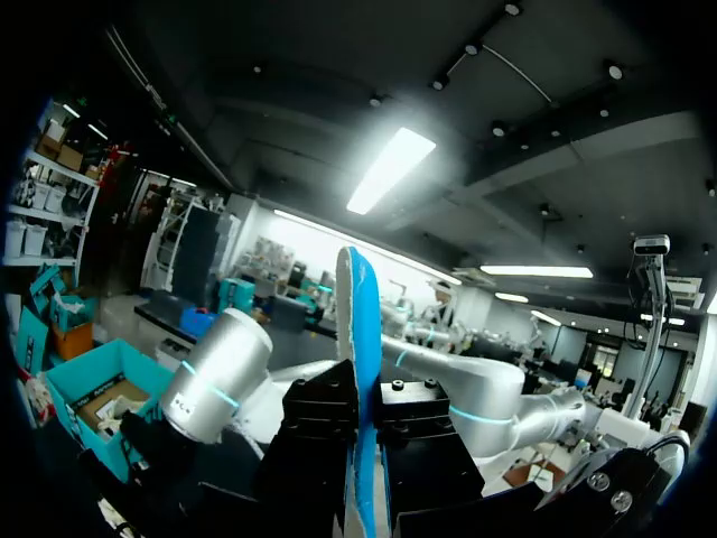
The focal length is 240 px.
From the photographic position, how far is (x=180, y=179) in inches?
159.55

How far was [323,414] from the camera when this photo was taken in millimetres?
80

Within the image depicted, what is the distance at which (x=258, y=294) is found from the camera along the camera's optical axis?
19.873 feet

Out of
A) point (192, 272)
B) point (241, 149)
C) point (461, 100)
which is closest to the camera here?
point (192, 272)

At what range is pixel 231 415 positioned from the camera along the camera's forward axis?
236 mm

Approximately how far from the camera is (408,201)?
4.479 meters

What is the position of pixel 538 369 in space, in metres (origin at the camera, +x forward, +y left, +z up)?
(3.149, -2.971, -1.607)

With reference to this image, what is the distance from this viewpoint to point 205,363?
0.732 ft

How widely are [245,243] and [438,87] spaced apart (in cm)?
627.1

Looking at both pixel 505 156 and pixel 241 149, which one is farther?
pixel 241 149

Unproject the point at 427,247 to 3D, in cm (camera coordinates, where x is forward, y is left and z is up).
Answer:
(630.5, -159.0, 84.0)

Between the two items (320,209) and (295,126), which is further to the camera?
(320,209)

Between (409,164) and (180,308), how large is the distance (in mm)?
2092

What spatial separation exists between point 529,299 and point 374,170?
6.393 meters

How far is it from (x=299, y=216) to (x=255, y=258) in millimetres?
1721

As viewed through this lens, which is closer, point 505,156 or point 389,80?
point 389,80

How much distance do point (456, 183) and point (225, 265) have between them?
574.7 centimetres

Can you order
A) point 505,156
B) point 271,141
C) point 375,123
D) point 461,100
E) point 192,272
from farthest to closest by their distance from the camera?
point 271,141
point 375,123
point 505,156
point 461,100
point 192,272

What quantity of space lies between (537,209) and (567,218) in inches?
22.06

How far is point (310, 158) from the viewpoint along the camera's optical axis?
410.8cm

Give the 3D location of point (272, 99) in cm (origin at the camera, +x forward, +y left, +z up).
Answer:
(209.5, 117.7, 218.3)

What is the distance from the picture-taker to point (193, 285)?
1417 mm

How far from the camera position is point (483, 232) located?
454.8 centimetres
